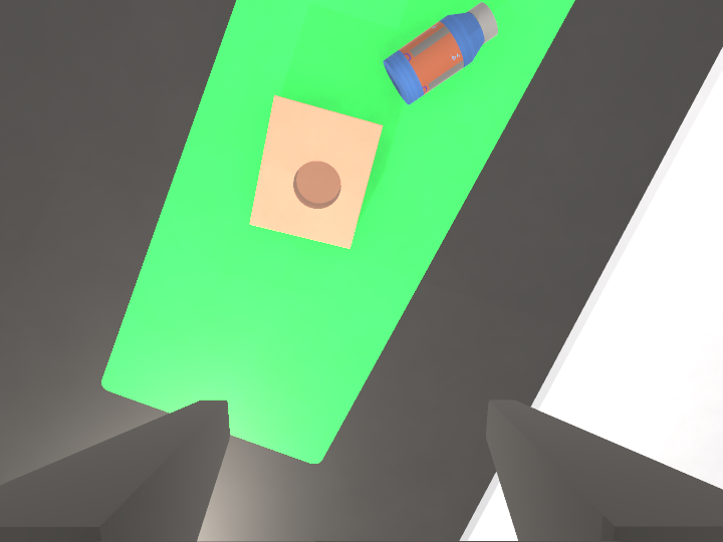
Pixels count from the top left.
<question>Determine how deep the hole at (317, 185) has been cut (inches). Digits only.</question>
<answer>1.2</answer>
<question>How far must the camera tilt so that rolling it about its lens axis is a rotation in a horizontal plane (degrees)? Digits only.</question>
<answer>19</answer>
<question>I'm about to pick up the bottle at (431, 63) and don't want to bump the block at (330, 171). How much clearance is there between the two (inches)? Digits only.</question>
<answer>1.2</answer>
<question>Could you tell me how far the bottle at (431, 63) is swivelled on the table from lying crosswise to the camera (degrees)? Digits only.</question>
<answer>33</answer>
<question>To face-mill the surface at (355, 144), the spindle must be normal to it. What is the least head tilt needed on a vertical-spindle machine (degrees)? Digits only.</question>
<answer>0</answer>
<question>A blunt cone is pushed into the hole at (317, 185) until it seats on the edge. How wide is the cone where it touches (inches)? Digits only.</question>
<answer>1.7</answer>
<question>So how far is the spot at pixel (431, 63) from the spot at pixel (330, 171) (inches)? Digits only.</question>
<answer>5.2</answer>
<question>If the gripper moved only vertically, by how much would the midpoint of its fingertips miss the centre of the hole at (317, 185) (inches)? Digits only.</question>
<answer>1.3</answer>
